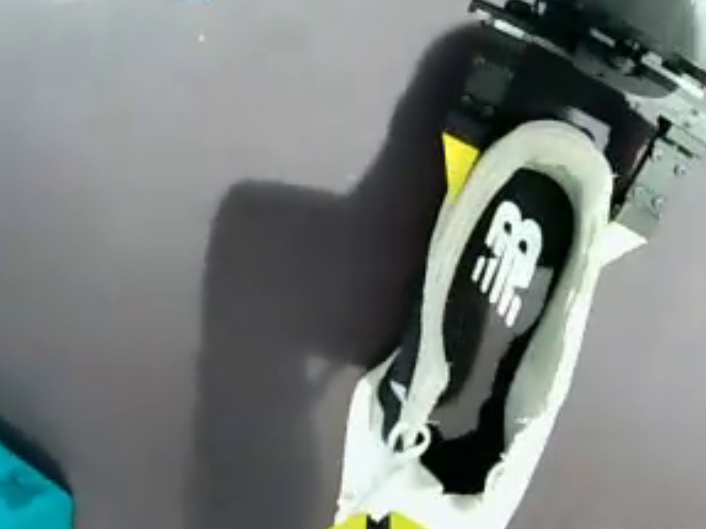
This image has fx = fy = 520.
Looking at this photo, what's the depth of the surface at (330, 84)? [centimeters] About 31.8 centimeters.
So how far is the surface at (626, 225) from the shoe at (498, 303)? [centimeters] About 8.0 centimeters.
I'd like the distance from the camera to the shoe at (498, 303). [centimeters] About 26.8 centimeters.
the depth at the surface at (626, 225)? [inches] About 8.9 inches.
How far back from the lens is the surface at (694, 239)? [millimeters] About 276 millimeters.
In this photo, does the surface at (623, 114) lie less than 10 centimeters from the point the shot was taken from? No.
